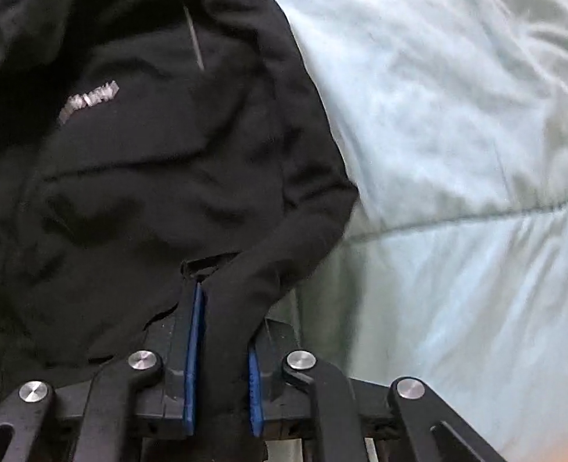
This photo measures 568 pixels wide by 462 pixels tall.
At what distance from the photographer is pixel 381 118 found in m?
0.24

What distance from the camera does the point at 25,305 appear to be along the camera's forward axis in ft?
0.77

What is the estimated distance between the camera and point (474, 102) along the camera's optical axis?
22.7cm

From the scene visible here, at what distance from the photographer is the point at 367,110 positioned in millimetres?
242

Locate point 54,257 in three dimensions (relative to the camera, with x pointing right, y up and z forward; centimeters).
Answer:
(-17.8, -2.4, 24.0)

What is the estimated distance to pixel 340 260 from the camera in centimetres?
22.7

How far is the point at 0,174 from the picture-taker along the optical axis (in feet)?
0.90

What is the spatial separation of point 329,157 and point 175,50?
5.94 inches

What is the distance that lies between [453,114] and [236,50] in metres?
0.17

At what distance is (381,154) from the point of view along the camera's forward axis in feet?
0.78

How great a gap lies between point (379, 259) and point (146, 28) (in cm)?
26.1

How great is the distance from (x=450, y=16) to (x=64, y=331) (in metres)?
0.39

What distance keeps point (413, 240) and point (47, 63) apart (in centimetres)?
34.3

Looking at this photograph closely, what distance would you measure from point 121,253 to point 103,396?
0.605 ft

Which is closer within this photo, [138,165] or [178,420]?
[178,420]

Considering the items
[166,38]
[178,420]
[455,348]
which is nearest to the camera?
[178,420]

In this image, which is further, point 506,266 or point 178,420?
point 506,266

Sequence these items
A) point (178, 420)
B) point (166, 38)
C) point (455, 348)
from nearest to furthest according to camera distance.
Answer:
point (178, 420) < point (455, 348) < point (166, 38)

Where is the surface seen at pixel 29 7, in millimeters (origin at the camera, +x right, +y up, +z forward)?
(-216, 196, 210)

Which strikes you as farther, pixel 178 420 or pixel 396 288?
pixel 396 288

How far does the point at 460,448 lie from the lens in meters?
0.06

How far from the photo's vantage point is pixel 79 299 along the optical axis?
0.23 metres

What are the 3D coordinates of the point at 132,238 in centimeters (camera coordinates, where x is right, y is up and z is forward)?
(-10.1, -0.6, 22.7)
